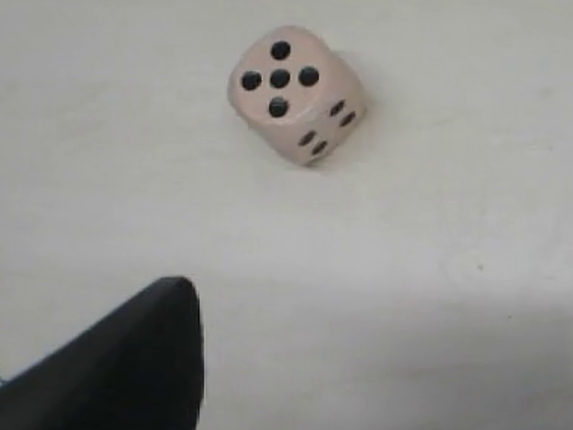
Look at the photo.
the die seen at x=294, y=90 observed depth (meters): 0.197
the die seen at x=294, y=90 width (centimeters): 3.7
